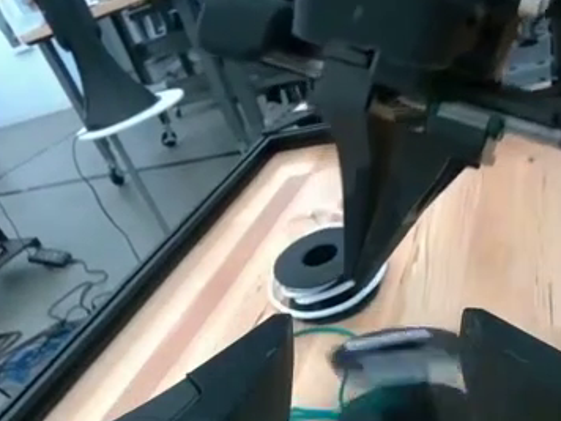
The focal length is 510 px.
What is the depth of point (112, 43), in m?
3.359
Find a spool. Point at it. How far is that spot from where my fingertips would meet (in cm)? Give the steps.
Where the fingertips would meet: pixel (382, 337), depth ≈ 11.0 cm
Spool: pixel (322, 298), depth ≈ 33.5 cm
Forward = object depth − fingertip depth = 33.5 − 11.0 = 22.5 cm
Right of the fingertips ≈ -1.8 cm
Down from the fingertips ≈ 1.4 cm
Total distance = √(forward² + right² + down²) = √(22.5² + (-1.8)² + 1.4²) = 22.6 cm
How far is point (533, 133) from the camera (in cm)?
18.2
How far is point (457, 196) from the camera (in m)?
0.430
